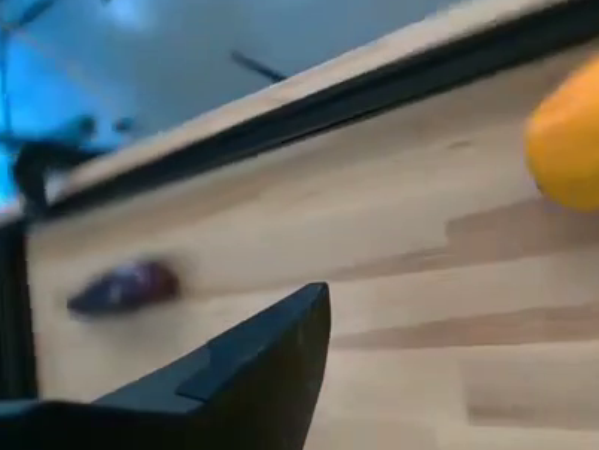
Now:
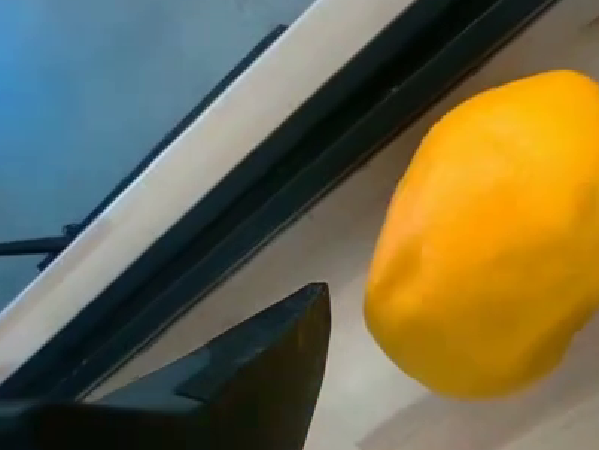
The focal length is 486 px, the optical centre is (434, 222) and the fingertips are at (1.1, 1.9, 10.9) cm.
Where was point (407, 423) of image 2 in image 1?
[497, 216]
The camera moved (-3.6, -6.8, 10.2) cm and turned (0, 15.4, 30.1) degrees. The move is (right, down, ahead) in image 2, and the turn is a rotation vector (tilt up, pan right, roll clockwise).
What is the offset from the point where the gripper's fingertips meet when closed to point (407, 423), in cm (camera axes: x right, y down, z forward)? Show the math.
Same point in image 1: (497, 216)
Lens distortion: small
Without the rotation = (497, 216) rotated by (0, -15.4, -30.1) degrees = (360, 219)
Disparity in y = 219 - 423 = -204 px
Pixels from centre = 219 - 222 = -3 px
Depth = (focal length * move down - pixels from centre * move ahead) / disparity = (486 * (-6.8) - (-3) * 10.2) / (-204) = (-3304.8 - (-30.6)) / (-204) = -3274.2 / (-204) = 16.1 cm
Right of the camera = (x - centre x) * depth / focal length = (407 - 434) * 16.1 / 486 = -0.9 cm
Down from the camera = (y - centre y) * depth / focal length = (423 - 222) * 16.1 / 486 = 6.7 cm
Offset = (right, down, depth) - fingertips = (-0.9, 6.7, 16.1) - (1.1, 1.9, 10.9) = (-2.0, 4.8, 5.2) cm
Between the fingers? no
